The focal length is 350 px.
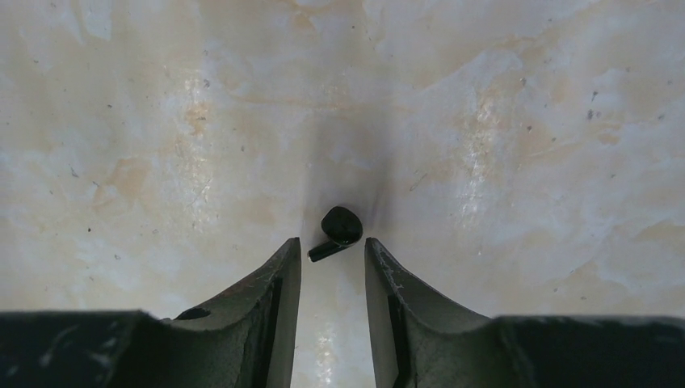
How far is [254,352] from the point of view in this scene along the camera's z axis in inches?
2.55

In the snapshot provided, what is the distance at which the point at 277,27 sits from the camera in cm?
13.6

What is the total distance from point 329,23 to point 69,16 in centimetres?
11.0

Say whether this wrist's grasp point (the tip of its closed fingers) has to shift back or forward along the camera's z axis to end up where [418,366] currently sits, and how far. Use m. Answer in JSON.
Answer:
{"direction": "back", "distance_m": 0.093}

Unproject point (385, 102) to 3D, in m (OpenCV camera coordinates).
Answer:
(0.017, -0.038, 0.140)

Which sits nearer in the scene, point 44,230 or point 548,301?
point 548,301

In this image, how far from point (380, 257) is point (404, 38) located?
0.08 m

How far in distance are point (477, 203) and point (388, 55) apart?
7.1 centimetres

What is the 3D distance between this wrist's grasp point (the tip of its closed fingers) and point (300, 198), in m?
0.03

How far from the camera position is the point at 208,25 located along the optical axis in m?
0.14

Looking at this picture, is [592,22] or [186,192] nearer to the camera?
[592,22]

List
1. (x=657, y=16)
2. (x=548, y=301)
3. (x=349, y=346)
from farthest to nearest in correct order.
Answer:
(x=349, y=346), (x=548, y=301), (x=657, y=16)

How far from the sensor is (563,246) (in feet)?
0.49

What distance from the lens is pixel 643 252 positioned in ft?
0.48

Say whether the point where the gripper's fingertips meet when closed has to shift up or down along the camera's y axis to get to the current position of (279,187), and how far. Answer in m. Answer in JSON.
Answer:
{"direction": "up", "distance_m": 0.025}

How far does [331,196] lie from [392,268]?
57 mm

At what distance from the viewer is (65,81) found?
0.502 ft

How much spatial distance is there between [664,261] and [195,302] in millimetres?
218

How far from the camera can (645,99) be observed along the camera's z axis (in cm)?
12.8

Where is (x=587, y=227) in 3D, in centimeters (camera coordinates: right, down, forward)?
(10.3, 1.3, 14.6)

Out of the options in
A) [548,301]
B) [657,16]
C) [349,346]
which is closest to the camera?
[657,16]

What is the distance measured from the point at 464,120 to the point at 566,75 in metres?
0.04

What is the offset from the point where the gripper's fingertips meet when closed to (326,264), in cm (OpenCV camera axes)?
(-0.4, 1.2, 1.7)

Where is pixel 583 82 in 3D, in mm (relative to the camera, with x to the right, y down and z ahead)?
(90, -43, 129)

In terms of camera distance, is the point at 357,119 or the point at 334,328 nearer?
the point at 357,119

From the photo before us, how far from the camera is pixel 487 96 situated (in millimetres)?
135

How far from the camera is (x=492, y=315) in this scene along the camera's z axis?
0.536ft
